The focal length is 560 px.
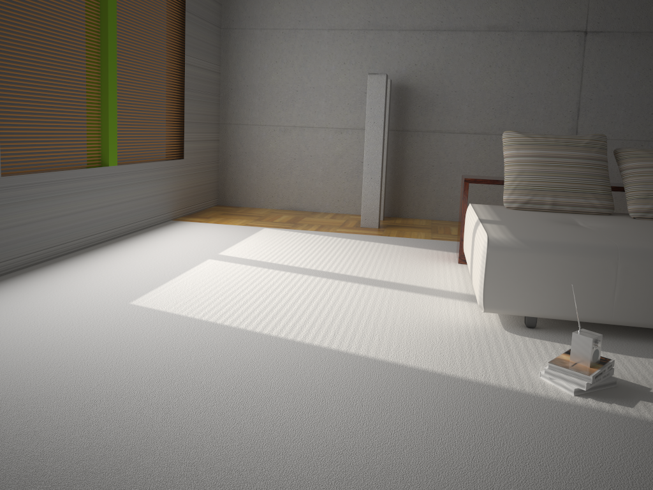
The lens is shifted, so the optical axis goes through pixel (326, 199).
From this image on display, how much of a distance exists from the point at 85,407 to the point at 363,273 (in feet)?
8.07

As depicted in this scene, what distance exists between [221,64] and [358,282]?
4.42m

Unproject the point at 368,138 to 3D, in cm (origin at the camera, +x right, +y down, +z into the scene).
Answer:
(46, -67, 616)

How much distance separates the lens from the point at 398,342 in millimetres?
2868

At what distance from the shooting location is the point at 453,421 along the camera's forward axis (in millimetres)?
2103

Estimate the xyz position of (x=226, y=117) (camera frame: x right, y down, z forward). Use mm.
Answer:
(-1323, -1081, 7423)

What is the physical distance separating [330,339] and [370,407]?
2.36ft

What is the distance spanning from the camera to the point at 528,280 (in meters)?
3.05

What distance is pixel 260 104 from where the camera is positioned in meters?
7.32

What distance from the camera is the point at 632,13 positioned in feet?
21.0

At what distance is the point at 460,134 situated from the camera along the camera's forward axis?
6901mm

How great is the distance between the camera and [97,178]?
480cm

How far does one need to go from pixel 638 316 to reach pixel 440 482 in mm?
1808

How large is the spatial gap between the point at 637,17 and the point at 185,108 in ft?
17.2

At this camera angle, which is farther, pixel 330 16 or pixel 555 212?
pixel 330 16

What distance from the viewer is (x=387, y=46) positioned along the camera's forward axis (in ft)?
22.8

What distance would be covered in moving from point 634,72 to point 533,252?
4.55m

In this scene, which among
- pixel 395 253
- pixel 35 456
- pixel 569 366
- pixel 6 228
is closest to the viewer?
pixel 35 456

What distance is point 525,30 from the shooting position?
663cm

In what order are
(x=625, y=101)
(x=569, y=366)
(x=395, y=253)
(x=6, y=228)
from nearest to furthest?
(x=569, y=366), (x=6, y=228), (x=395, y=253), (x=625, y=101)

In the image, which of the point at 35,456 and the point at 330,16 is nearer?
the point at 35,456

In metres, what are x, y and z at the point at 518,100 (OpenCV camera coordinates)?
(2.30, -1.19, 6.73)

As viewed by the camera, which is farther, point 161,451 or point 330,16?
point 330,16
